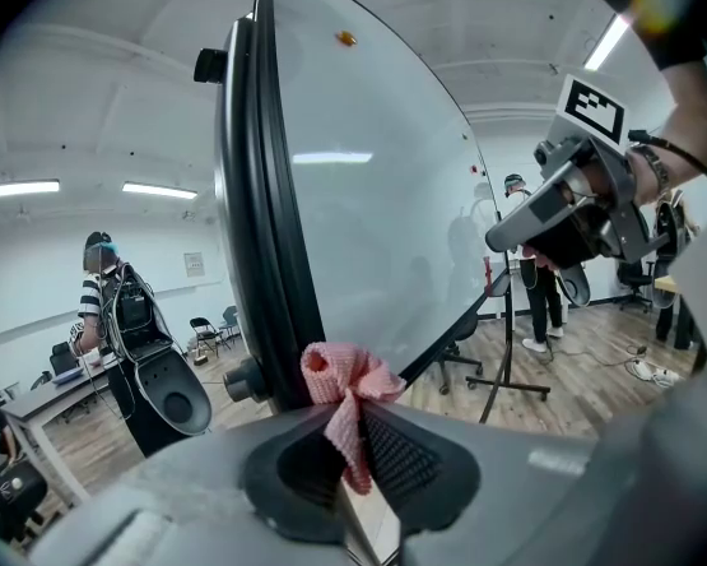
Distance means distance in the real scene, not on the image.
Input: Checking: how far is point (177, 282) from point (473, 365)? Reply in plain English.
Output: I'd say 16.3 feet.
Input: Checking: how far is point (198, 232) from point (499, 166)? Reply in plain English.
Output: 18.1 feet
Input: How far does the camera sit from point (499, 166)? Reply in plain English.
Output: Maybe 6.9 feet.
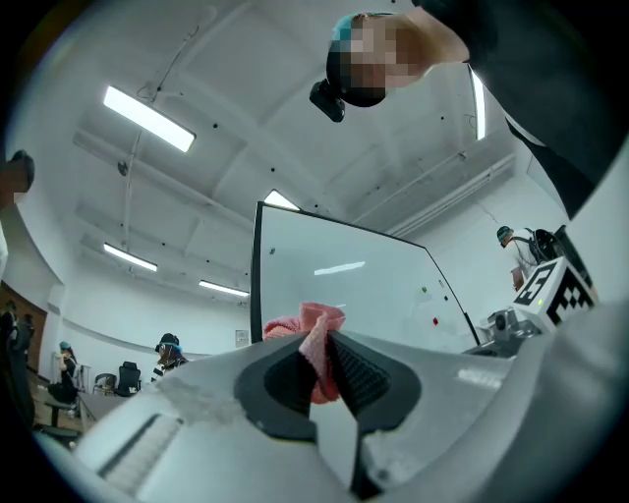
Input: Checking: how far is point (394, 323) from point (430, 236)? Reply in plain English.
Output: I'd say 9.2 feet.
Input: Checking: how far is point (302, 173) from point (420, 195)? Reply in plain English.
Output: 7.4 feet
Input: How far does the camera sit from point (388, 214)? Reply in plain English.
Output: Maybe 9.1 feet.
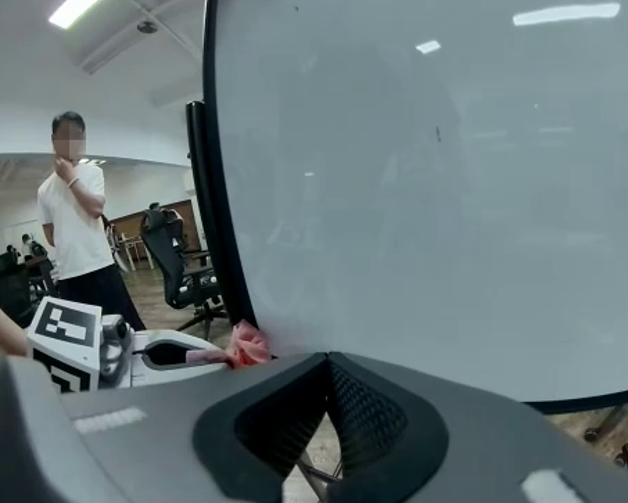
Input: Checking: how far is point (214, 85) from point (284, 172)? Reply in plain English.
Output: I'd say 0.4 feet.
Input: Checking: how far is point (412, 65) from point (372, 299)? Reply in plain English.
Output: 0.6 feet
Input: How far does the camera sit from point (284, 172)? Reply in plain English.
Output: Maybe 0.6 feet.
